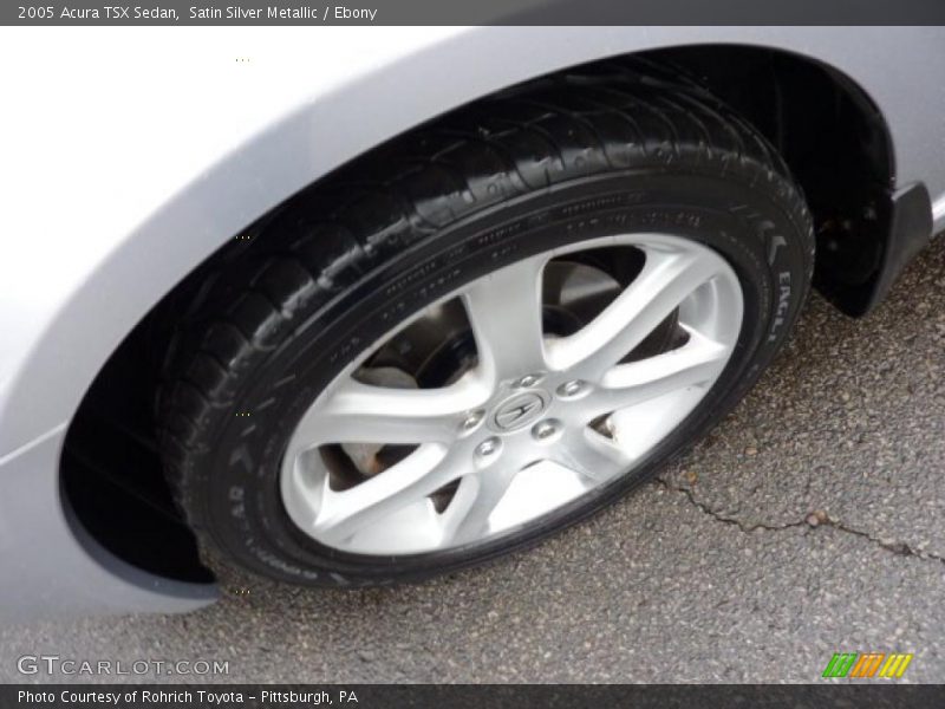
the point at [338, 38] depth: 1.28 meters
the silver rim at [514, 397] ↔ the tire at [447, 249] distance: 0.25 meters
distance camera to the silver rim at [514, 397]: 1.61 meters
distant one of the wheel center cap at [519, 410], the tire at [447, 249]: the wheel center cap
further back: the point at [685, 215] or the point at [445, 46]: the point at [685, 215]
range to the wheel well at [735, 75]: 1.61 meters
estimated depth of the point at [571, 228]: 1.45 meters
